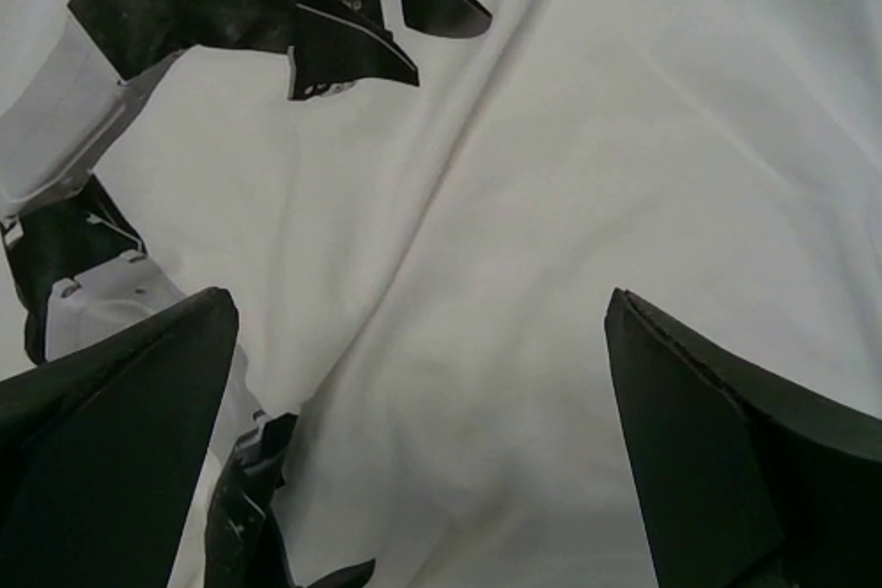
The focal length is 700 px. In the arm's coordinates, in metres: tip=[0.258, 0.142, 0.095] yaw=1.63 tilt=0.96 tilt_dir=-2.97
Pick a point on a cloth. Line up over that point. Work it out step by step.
Cloth: pixel (657, 128)
Where the gripper would land: (467, 296)
Error right in the image: about 0.061 m
Error up in the image: about 0.054 m
Image right, in the arm's axes = (cos(yaw), sin(yaw)) = (cos(1.63), sin(1.63)) = (-0.059, 0.998)
Image up, in the arm's axes = (-sin(yaw), cos(yaw)) = (-0.998, -0.059)
Move = error right * image right + error up * image up = 0.061 * (-0.059, 0.998) + 0.054 * (-0.998, -0.059) = (-0.057, 0.058) m
New position = tip + move = (0.258, 0.142) + (-0.057, 0.058) = (0.201, 0.200) m
Length of the move = sqrt((-0.057)^2 + 0.058^2) = 0.081 m
Lined up before the move (within 0.02 m)? 0.081 >= 0.02, so no
